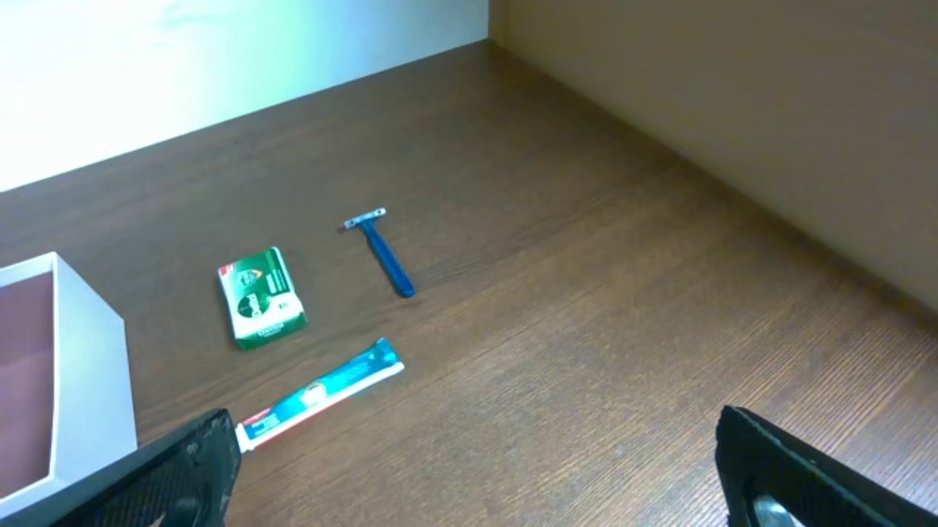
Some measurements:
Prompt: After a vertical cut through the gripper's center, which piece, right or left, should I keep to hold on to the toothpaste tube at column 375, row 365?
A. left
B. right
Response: A.

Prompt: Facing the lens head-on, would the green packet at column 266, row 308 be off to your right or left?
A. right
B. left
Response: A.

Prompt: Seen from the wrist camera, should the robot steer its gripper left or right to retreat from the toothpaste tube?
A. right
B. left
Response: A.

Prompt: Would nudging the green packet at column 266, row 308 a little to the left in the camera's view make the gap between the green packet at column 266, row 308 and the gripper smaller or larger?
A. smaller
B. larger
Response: B.

